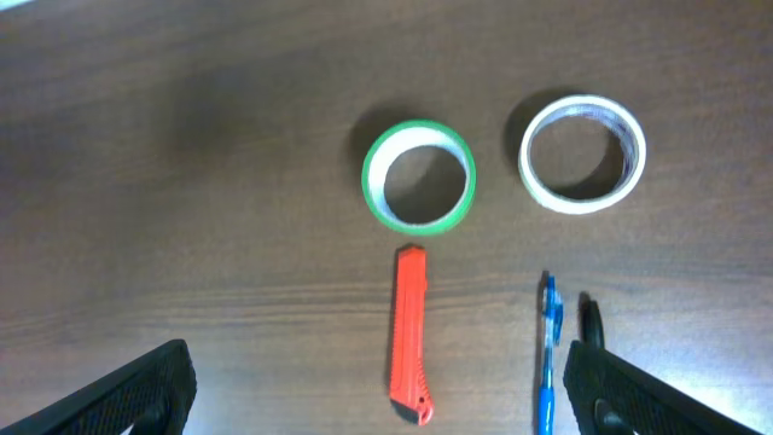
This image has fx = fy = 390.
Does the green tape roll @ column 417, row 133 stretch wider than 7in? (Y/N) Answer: N
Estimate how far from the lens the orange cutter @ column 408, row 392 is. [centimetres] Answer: ~33.3cm
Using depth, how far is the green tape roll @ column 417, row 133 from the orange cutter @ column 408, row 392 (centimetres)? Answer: ~21.8cm
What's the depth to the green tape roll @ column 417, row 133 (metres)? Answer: ~0.324m
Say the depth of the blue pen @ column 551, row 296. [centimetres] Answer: ~31.9cm
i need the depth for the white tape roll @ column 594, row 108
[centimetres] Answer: ~31.2cm
